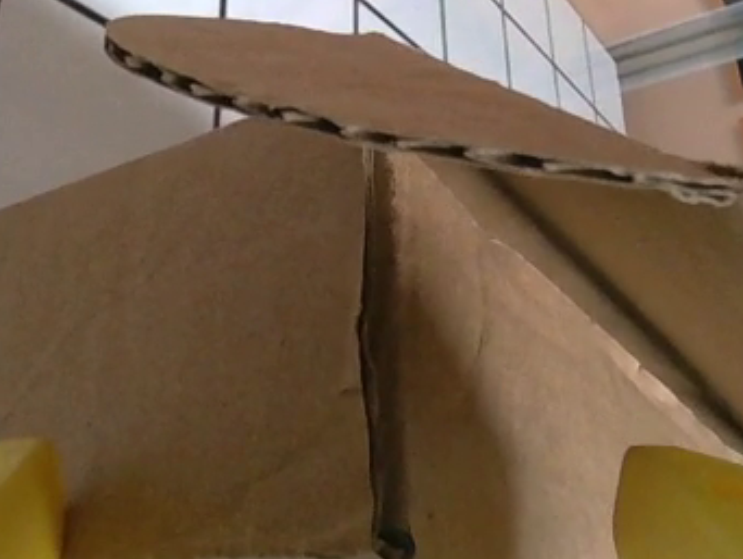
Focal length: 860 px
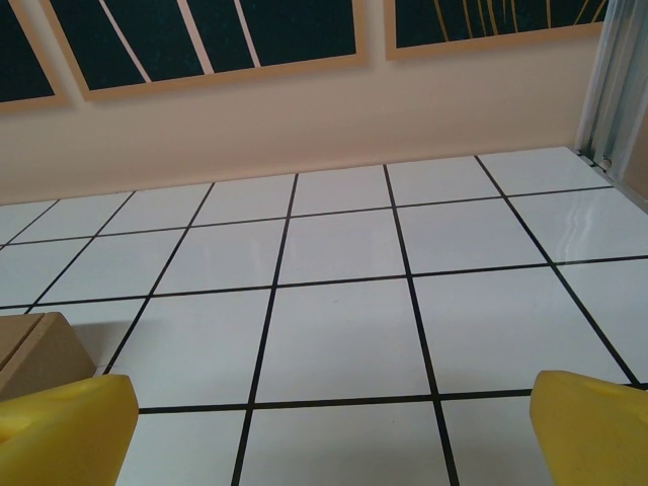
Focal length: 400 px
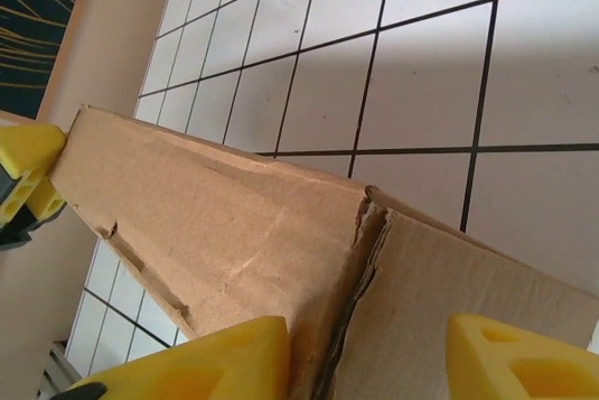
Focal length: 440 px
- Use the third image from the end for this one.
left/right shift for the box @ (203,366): left: 1.5 cm
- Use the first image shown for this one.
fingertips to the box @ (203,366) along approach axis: 0.8 cm
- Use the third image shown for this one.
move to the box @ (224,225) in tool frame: left: 4.1 cm, then up: 0.2 cm, then forward: 4.0 cm
